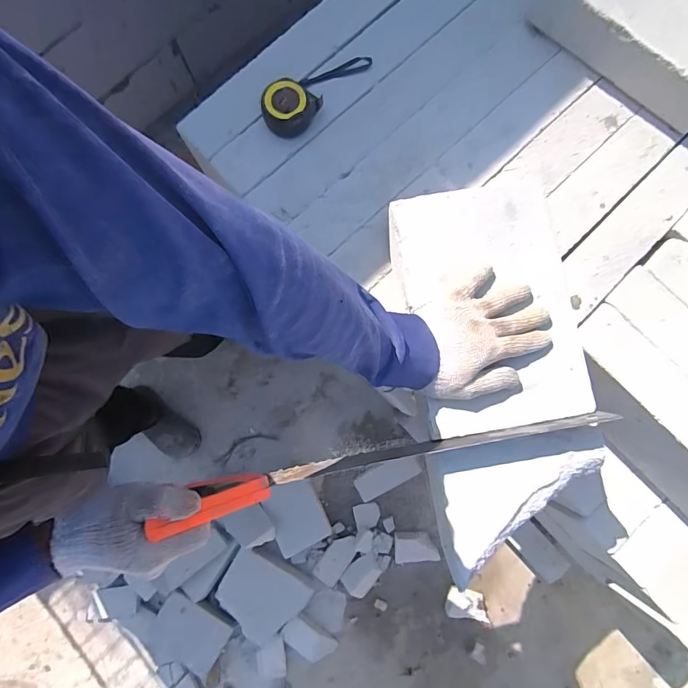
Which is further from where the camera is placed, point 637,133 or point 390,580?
point 390,580

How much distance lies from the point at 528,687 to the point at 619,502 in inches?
33.00

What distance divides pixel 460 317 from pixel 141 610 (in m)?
1.255

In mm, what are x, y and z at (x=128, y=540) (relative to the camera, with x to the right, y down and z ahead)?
(-192, 174, 398)

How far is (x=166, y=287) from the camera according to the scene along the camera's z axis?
0.223m

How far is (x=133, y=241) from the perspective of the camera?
19.8 cm

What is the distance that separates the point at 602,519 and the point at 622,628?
0.764 meters

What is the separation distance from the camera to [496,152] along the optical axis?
62.5 cm

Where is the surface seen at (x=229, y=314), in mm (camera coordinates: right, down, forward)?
(-71, -19, 272)

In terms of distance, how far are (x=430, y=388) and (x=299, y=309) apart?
237 millimetres

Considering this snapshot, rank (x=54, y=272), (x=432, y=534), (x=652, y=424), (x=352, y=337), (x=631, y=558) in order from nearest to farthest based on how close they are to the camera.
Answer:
(x=54, y=272) < (x=352, y=337) < (x=652, y=424) < (x=631, y=558) < (x=432, y=534)

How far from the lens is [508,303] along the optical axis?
514 millimetres

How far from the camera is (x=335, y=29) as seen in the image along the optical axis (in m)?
0.637

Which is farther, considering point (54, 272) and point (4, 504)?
point (4, 504)

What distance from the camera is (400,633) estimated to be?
50.01 inches

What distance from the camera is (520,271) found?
531mm

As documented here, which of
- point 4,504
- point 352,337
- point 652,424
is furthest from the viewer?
point 652,424

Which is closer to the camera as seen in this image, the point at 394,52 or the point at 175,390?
the point at 394,52

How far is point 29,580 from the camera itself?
395 millimetres

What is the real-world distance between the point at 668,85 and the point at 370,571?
1267 millimetres

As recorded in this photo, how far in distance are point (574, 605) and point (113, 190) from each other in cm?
152.9

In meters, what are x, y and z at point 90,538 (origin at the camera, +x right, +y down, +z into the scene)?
(-0.226, 0.172, 0.398)

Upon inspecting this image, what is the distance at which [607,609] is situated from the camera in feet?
4.050
